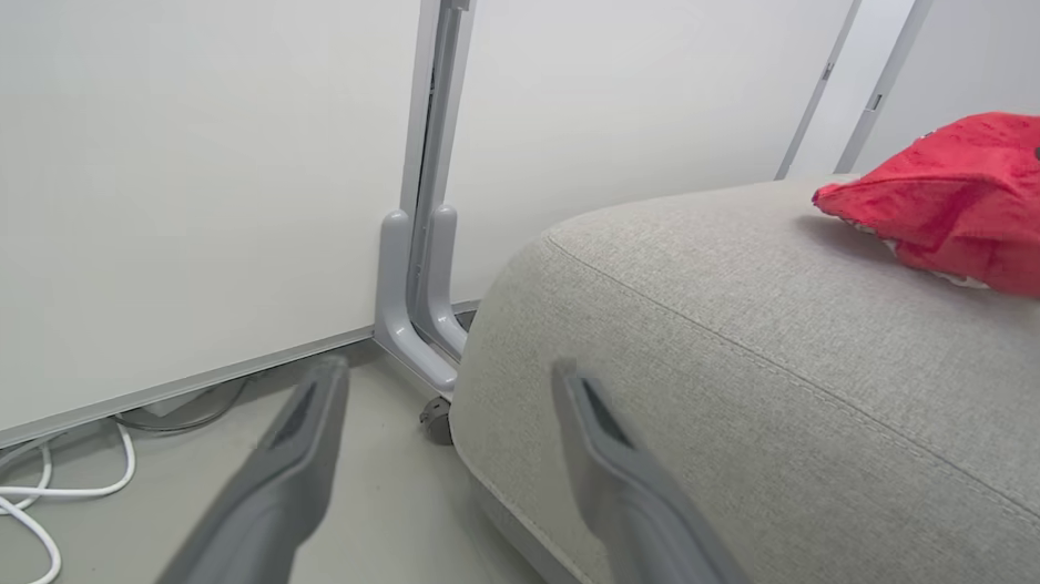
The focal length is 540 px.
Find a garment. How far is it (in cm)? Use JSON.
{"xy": [980, 207], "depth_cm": 31.3}
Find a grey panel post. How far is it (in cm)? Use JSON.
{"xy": [426, 231], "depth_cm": 72.1}
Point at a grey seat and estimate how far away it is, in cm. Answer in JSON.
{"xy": [814, 418], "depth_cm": 27.7}
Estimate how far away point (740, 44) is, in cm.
96.3
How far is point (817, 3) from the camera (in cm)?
106.3
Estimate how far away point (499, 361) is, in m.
0.435
